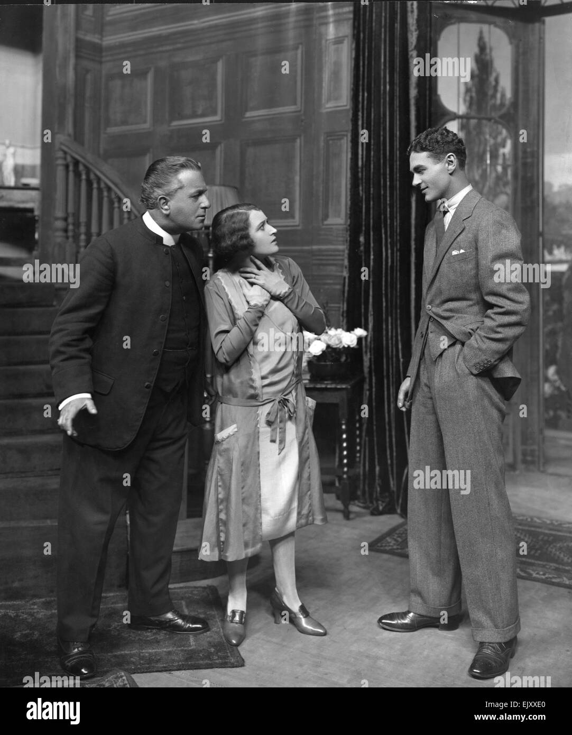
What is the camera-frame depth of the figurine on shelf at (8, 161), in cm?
587.5
